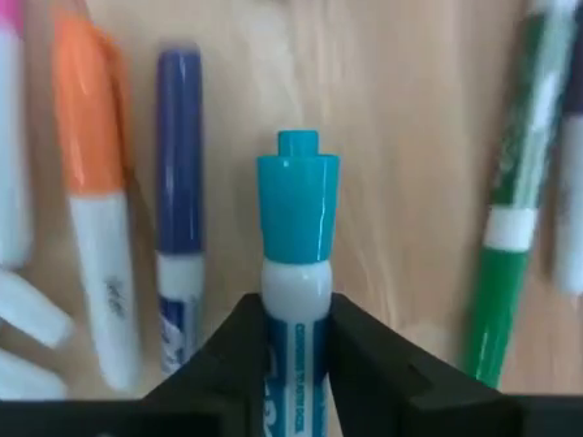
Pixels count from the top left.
The gripper needs to line up with the blue marker near column 177, row 215; what side-to-side move does that take?
[a] left by 2.8 centimeters
[b] right by 2.8 centimeters
Answer: [a] left by 2.8 centimeters
Test item: indicate whether the green marker near column 515, row 221 is located left or right of the gripper.
[a] left
[b] right
Answer: [b] right
How far are the tips of the gripper jaws from the teal-capped marker near column 296, row 247?
[a] 5.5 centimeters
[b] 2.6 centimeters
Answer: [b] 2.6 centimeters
Which way, up or down in the wrist camera picture, should the jaws move so they point straight at the blue marker near column 177, row 215?
[a] up
[b] down
Answer: [a] up
How far past the fingertips, in the pointing direction, is the green marker near column 515, row 221?
Answer: 0.9 centimeters.
